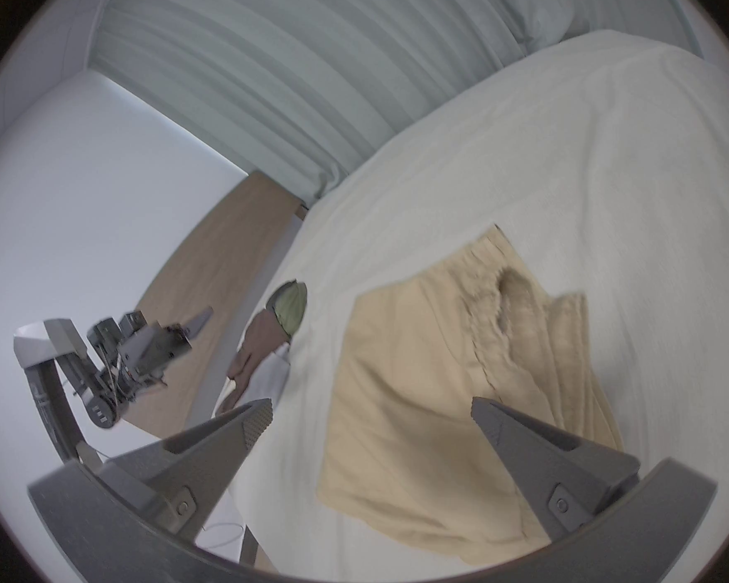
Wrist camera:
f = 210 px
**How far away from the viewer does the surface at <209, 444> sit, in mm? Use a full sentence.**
From the viewpoint of this photo, the surface at <209, 444> is 48mm away.

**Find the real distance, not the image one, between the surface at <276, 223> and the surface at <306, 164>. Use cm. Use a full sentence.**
Measured point to point, the surface at <276, 223> and the surface at <306, 164> are 39.7cm apart.

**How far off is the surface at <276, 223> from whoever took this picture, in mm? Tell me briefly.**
The surface at <276, 223> appears at a camera distance of 1225mm.

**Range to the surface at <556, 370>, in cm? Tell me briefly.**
The surface at <556, 370> sits 11.0cm from the camera.

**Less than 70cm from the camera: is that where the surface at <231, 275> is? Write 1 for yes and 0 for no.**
0

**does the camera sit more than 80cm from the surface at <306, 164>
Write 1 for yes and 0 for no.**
1

